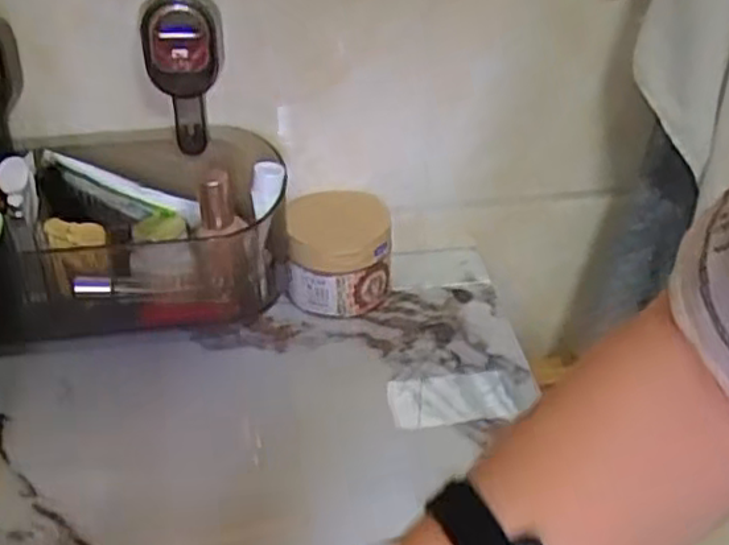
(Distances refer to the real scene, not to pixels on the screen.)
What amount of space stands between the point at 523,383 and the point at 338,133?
0.892 ft

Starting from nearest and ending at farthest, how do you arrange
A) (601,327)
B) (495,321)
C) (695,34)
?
1. (695,34)
2. (495,321)
3. (601,327)

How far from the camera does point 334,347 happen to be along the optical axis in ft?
2.343

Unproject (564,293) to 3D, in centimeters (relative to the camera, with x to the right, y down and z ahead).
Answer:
(21.0, 2.2, 88.8)

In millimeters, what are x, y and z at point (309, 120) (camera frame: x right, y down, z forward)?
(-49, -135, 740)

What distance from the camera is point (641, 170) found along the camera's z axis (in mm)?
809

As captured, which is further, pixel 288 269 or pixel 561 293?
pixel 561 293

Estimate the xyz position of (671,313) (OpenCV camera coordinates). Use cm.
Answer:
(12.4, 1.6, 34.2)

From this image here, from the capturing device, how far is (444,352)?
707 millimetres

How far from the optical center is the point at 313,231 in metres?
0.737

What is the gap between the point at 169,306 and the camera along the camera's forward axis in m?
0.678

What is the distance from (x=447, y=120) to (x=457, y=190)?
0.074m

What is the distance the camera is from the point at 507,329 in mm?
726

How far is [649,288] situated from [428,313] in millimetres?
221

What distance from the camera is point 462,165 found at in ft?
2.595

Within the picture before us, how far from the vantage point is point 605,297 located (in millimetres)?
821

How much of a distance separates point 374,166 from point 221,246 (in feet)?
0.607

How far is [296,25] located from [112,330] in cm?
29.3

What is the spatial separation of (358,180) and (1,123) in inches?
12.47

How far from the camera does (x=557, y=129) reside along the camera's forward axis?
30.63 inches

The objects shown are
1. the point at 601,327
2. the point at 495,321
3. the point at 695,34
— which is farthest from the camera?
the point at 601,327

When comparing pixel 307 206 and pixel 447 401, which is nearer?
pixel 447 401

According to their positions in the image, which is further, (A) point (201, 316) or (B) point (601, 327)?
(B) point (601, 327)
